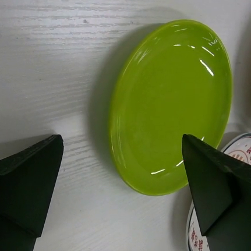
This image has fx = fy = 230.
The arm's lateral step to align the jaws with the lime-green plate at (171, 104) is 4.3 centimeters right.
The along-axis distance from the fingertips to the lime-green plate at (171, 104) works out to 5.2 centimeters.
